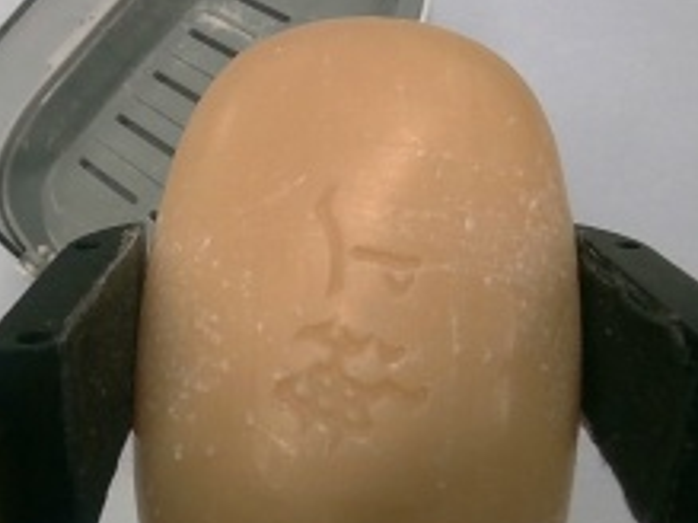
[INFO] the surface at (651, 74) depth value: 22.3 cm
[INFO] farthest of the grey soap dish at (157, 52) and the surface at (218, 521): The grey soap dish at (157, 52)
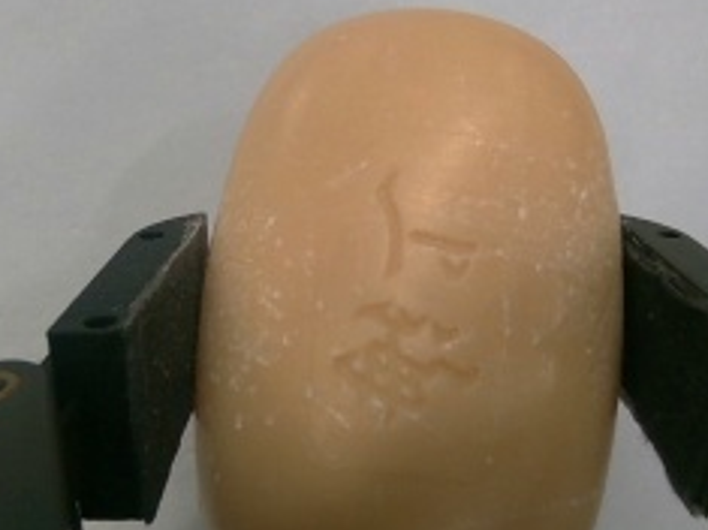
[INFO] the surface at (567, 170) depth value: 8.2 cm
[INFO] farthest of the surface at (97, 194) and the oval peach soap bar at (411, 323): The surface at (97, 194)
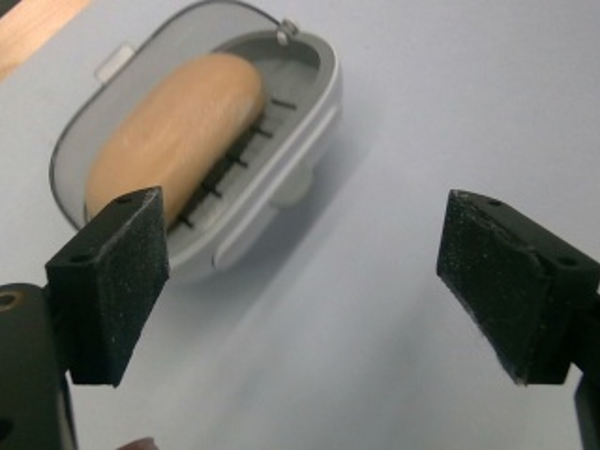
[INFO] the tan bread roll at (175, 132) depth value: 16.1 cm
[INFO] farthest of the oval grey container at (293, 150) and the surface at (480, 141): The surface at (480, 141)
